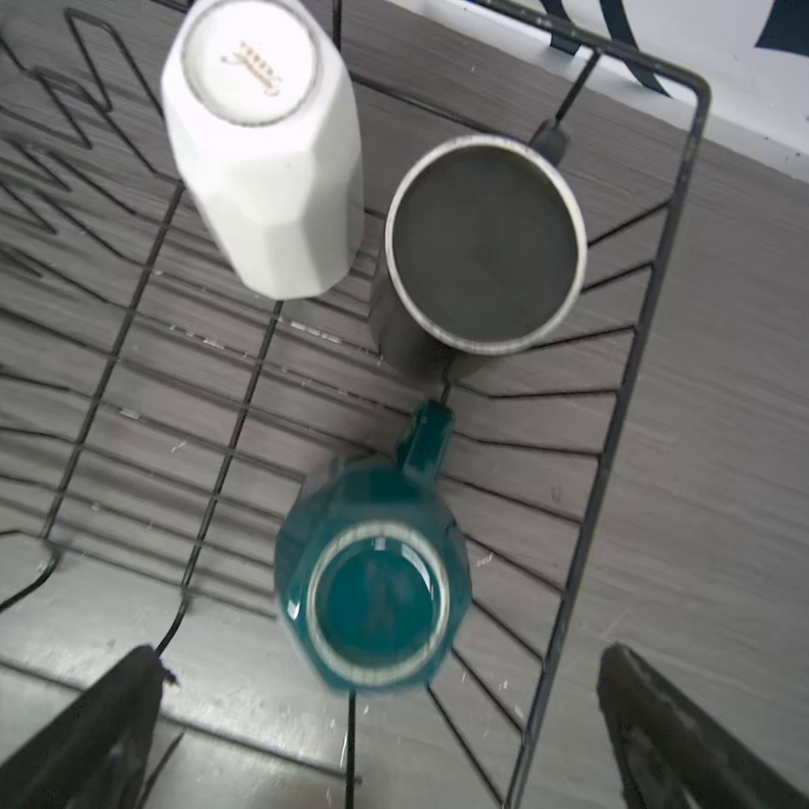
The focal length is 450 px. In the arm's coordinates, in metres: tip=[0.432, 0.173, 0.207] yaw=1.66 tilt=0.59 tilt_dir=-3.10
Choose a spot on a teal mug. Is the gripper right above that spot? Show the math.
Teal mug: at (373, 594)
Where the gripper would land: (373, 594)
Error right in the image ≈ 0.000 m
Error up in the image ≈ 0.000 m
Image right, in the arm's axes = (cos(yaw), sin(yaw)) = (cos(1.66), sin(1.66)) = (-0.089, 0.996)
Image up, in the arm's axes = (-sin(yaw), cos(yaw)) = (-0.996, -0.089)
Move = error right × image right + error up × image up = 0.000 × (-0.089, 0.996) + 0.000 × (-0.996, -0.089) = (0.000, 0.000) m
Target = tip + move = (0.432, 0.173) + (0.000, 0.000) = (0.432, 0.173) m
Length of the move = √(0.000² + 0.000²) = 0.000 m
Lined up (within 0.02 m)? 0.000 < 0.02, so yes
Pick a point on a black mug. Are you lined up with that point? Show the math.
Black mug: at (485, 244)
Where the gripper would land: (373, 594)
Error right in the image ≈ 0.044 m
Error up in the image ≈ 0.120 m
Image right, in the arm's axes = (cos(yaw), sin(yaw)) = (cos(1.66), sin(1.66)) = (-0.089, 0.996)
Image up, in the arm's axes = (-sin(yaw), cos(yaw)) = (-0.996, -0.089)
Move = error right × image right + error up × image up = 0.044 × (-0.089, 0.996) + 0.120 × (-0.996, -0.089) = (-0.123, 0.033) m
Target = tip + move = (0.432, 0.173) + (-0.123, 0.033) = (0.309, 0.206) m
Length of the move = √((-0.123)² + 0.033²) = 0.127 m
Lined up (within 0.02 m)? 0.127 ≥ 0.02, so no
